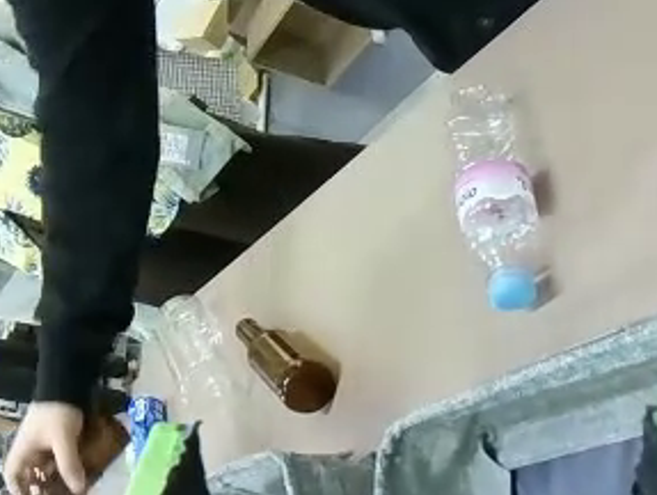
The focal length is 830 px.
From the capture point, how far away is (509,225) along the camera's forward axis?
21.34 inches

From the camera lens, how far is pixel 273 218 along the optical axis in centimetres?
136.1

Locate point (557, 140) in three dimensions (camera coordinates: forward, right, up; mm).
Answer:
(560, 161, 75)

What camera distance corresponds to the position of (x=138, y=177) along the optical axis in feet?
2.694

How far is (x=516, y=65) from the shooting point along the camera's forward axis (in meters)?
0.621

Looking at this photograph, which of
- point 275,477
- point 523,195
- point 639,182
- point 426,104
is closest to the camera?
point 639,182

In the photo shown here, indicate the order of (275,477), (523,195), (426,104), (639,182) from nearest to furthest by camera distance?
(639,182) → (523,195) → (275,477) → (426,104)

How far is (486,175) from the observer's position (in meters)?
0.548

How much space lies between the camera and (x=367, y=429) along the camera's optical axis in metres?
0.706

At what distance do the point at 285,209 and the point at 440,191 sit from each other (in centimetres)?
70.4

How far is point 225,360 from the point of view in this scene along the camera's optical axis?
104.2 centimetres

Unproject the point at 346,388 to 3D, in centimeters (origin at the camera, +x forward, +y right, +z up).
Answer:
(75.3, 1.6, -13.0)

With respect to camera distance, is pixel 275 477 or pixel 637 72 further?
pixel 275 477

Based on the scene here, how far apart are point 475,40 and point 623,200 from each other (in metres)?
0.250

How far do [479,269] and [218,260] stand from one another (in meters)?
0.814

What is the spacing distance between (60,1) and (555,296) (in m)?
0.495

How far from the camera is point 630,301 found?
1.546ft

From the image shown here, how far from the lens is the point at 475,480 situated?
53.7 cm

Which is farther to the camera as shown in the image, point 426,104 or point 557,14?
point 426,104

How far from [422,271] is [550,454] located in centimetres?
23.3

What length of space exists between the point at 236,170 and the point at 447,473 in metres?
0.853

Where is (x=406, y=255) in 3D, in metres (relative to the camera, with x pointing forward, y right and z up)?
(0.711, 0.067, -0.007)

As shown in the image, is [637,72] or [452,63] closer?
[637,72]
